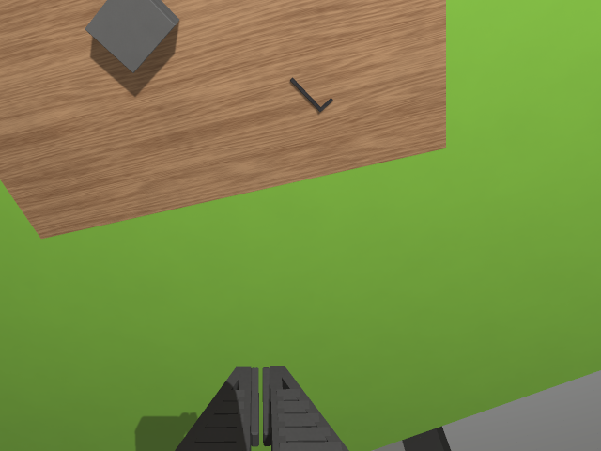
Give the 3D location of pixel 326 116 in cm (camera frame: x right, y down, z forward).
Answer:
(2.3, -10.0, 39.8)

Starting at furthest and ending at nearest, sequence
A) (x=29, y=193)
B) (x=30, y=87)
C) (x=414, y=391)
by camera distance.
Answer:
1. (x=414, y=391)
2. (x=29, y=193)
3. (x=30, y=87)

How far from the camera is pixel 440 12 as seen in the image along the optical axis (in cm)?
35.8

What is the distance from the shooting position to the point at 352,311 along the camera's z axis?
0.553 m

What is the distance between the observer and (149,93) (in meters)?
0.370

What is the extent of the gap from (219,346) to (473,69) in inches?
17.06

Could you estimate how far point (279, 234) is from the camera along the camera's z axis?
47.2 centimetres

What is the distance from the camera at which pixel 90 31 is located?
31.5 centimetres

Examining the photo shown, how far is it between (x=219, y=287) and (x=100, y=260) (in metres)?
0.138

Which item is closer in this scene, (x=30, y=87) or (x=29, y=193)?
(x=30, y=87)

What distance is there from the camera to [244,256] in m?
0.486

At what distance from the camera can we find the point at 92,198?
0.424 meters

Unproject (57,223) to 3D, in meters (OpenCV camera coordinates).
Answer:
(-0.256, -0.002, 0.437)

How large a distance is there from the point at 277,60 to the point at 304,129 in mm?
67

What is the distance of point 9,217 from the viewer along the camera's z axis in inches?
16.84

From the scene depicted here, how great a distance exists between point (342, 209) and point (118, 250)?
0.249 metres

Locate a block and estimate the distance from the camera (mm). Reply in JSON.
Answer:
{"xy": [131, 28], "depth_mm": 317}

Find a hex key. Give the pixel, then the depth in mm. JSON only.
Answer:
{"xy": [309, 97], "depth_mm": 383}
